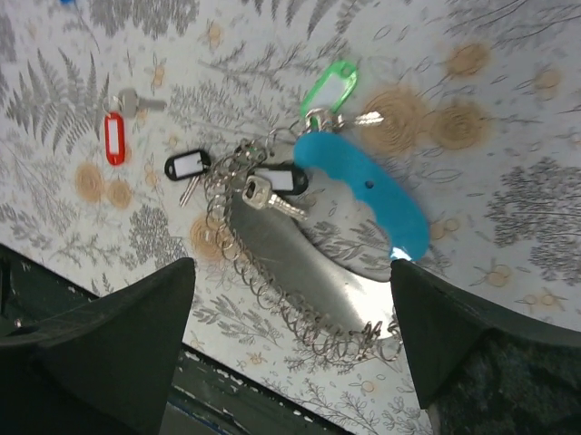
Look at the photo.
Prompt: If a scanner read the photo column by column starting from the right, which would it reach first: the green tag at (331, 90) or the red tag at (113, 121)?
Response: the green tag

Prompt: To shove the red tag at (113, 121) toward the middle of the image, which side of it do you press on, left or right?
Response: left

